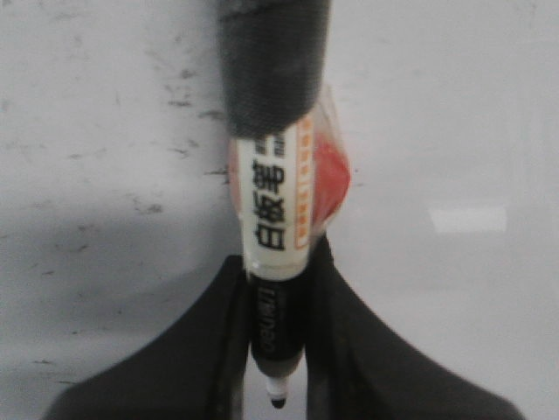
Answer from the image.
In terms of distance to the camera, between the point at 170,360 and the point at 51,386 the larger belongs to the point at 51,386.
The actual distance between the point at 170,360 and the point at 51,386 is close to 12.0 centimetres.
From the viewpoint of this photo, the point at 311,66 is 8.6 centimetres away.
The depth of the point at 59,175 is 12.6 centimetres.
